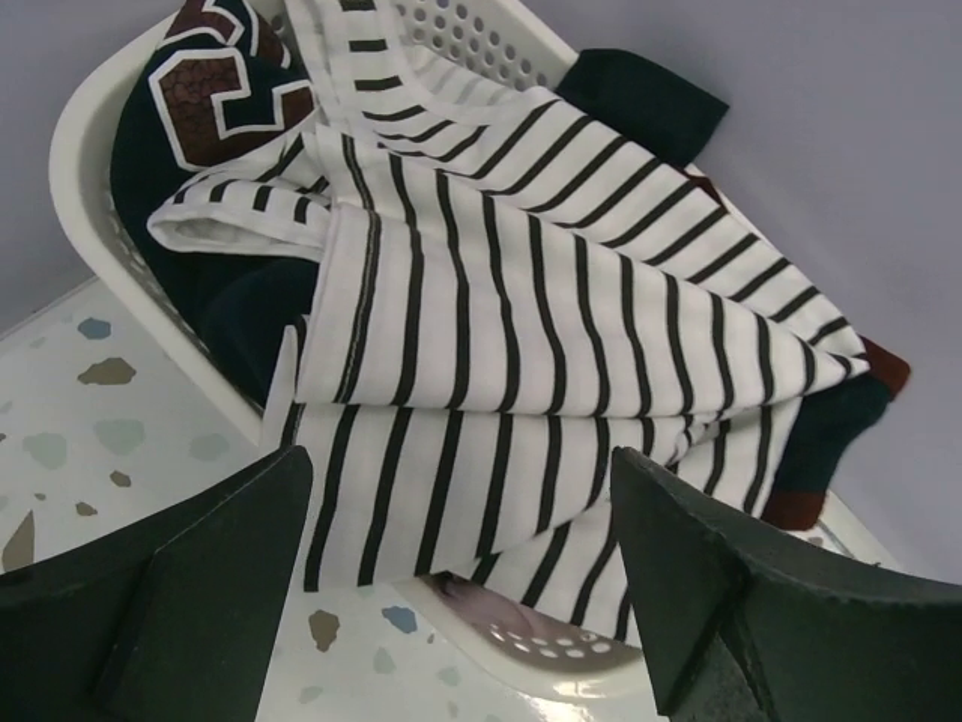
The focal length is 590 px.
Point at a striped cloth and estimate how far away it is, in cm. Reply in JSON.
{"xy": [538, 301], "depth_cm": 24.0}
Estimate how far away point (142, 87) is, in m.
0.24
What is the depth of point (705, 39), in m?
0.26
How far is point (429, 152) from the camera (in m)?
0.29
